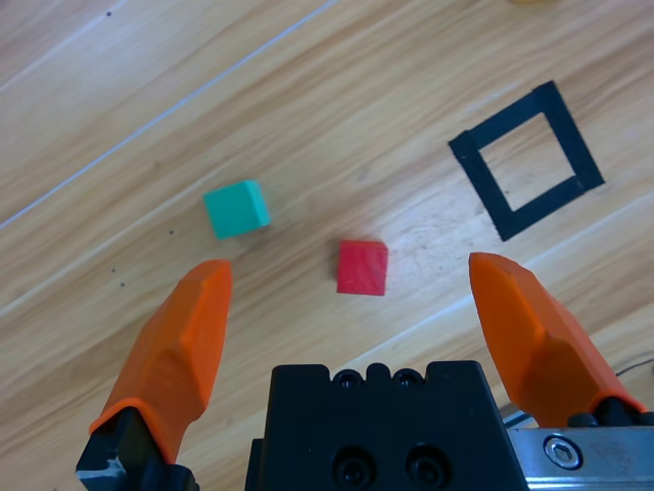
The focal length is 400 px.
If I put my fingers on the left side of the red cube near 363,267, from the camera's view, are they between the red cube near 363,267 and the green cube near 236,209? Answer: yes
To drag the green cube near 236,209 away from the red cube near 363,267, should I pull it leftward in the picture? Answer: yes
